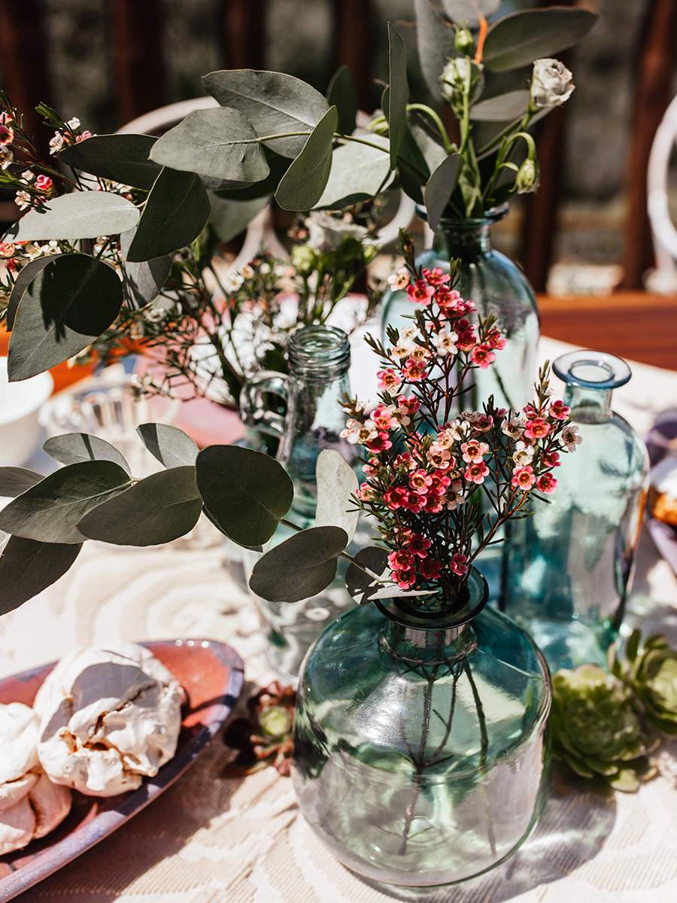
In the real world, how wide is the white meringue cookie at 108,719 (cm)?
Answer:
Roughly 6.5 centimetres.
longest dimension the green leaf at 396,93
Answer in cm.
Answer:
5.9 centimetres or so.
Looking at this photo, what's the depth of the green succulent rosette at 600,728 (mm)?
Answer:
646 millimetres from the camera.
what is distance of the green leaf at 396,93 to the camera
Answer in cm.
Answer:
About 57.9 centimetres from the camera.
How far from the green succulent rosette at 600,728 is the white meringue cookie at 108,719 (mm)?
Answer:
approx 232 millimetres
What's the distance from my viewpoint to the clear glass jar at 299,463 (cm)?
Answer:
I'd say 65.9 centimetres.
